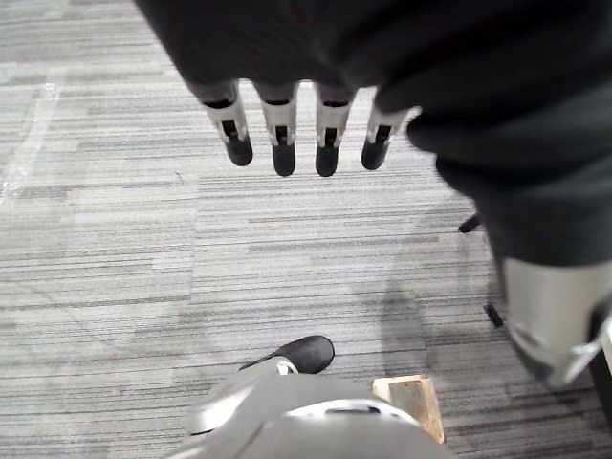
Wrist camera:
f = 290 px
The straight-line distance between the grey plank floor at (115,239) and point (62,188) is 16.7 centimetres.
distance from point (40,34) to point (417,263) is roughly 108.5 centimetres
Seen from the camera, point (381,222) lies at a depth of 59.1 centimetres.
